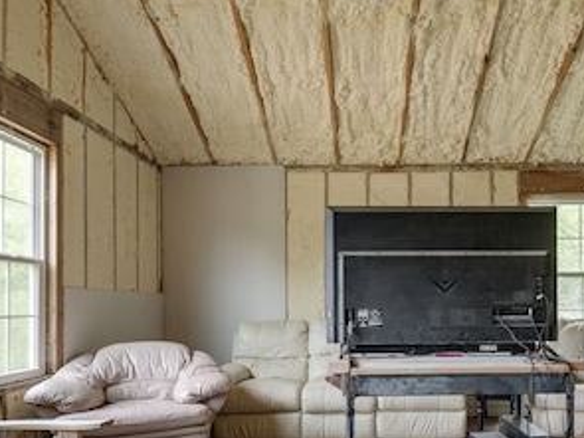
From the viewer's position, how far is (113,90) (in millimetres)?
4962

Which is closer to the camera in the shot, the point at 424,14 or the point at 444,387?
the point at 444,387

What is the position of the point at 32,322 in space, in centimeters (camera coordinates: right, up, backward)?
(-156, -65, -392)

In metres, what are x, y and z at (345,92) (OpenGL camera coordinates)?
(0.43, 0.95, -4.83)

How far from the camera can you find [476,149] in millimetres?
5344

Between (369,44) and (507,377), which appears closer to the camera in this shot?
(507,377)

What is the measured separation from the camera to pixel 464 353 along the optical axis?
2112 mm

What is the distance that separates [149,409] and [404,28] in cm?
292

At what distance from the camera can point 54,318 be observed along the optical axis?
3.99 meters

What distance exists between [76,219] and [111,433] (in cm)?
156

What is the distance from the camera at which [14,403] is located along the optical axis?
347cm

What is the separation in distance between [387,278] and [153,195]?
3871 millimetres

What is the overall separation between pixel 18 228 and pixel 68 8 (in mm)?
1454

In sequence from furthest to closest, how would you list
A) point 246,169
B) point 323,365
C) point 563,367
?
point 246,169
point 323,365
point 563,367

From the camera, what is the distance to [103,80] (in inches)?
190

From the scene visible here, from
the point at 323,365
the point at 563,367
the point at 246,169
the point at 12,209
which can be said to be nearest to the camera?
the point at 563,367

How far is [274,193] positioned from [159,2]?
199cm

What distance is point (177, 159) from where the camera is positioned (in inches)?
227

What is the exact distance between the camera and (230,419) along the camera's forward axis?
14.4ft

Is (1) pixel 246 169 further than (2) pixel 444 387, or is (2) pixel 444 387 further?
(1) pixel 246 169

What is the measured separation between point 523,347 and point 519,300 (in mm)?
182

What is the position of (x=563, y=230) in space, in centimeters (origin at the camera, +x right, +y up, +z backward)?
(252, -11, -541)

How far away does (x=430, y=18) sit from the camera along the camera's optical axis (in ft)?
13.6
